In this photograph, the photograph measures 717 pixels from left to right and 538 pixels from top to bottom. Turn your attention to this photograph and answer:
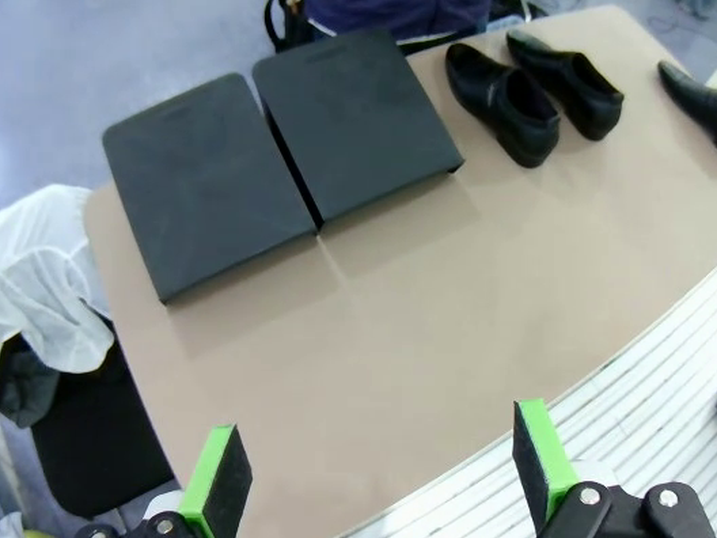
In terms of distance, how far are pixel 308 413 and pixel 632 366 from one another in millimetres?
551

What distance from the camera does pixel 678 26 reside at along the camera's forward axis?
2.413 meters

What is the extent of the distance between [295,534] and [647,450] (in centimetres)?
58.0

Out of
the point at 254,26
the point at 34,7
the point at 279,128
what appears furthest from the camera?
the point at 34,7

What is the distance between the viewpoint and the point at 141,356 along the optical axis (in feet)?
1.956

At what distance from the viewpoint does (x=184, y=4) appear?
2.268 m

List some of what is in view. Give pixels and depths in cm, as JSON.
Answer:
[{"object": "tabletop", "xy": [410, 319], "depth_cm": 62.7}]

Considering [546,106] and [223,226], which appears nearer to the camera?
[223,226]

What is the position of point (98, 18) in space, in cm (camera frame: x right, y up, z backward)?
(-146.3, 141.2, -225.0)

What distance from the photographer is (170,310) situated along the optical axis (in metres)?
0.622

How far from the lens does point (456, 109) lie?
0.768 meters

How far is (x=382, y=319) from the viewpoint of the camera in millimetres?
626

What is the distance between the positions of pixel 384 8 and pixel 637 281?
2.001ft

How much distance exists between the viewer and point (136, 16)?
7.336 ft

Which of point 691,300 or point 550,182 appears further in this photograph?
point 691,300

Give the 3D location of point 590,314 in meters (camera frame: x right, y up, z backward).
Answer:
(0.322, -0.062, -0.634)

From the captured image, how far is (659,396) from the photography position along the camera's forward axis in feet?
2.361

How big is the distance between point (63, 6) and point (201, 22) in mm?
1089
